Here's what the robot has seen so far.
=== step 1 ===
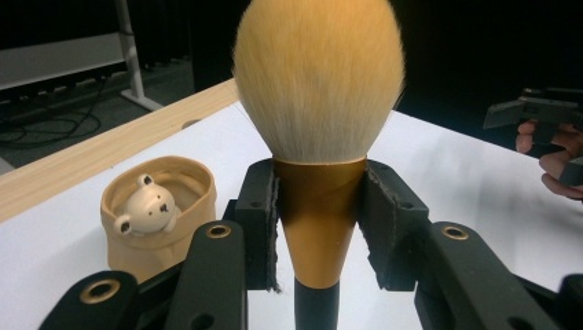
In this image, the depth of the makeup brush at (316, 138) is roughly 7.3 cm.
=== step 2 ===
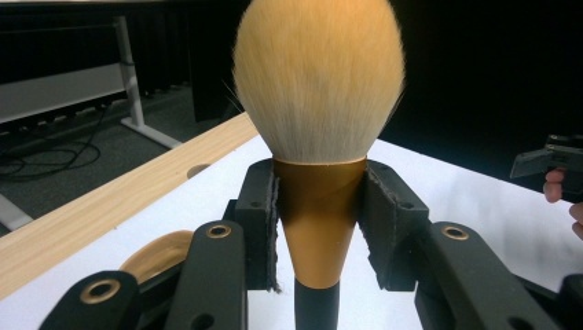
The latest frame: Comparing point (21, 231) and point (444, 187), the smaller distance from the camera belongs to point (21, 231).
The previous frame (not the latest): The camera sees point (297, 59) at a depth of 6.5 cm.
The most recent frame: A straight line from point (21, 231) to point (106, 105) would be 196.0 cm long.
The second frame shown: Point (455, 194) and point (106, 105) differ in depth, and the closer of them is point (455, 194).
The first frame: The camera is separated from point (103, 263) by 24.4 cm.
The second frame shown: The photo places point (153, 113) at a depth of 198.0 cm.
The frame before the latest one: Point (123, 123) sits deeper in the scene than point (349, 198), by 152.0 cm.
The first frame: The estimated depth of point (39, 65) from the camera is 134.9 cm.
